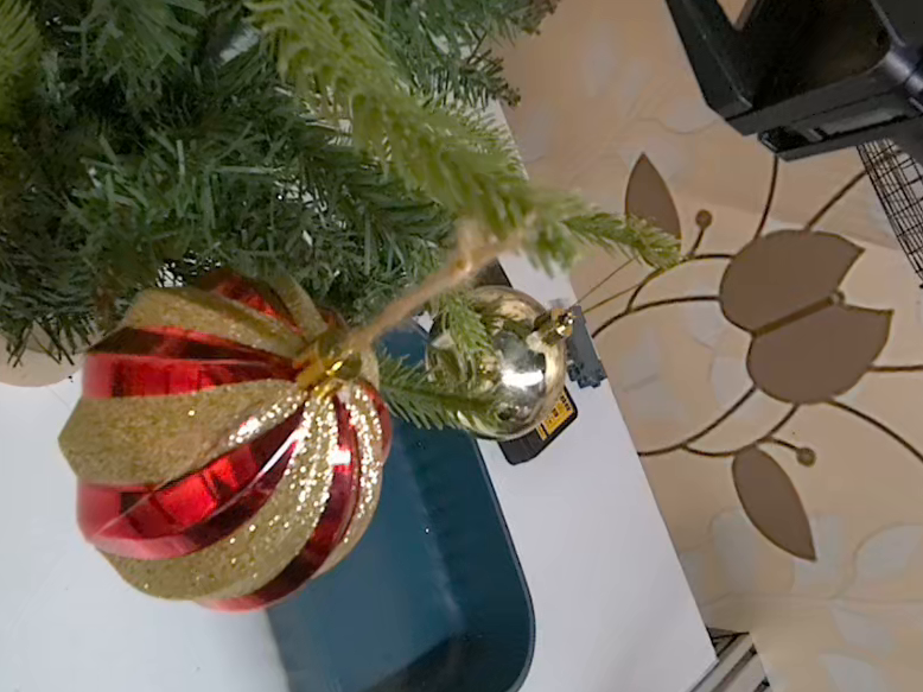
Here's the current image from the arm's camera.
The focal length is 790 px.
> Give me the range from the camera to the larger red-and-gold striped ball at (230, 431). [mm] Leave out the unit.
159
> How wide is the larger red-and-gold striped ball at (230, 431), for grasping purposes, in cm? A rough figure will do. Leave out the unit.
7
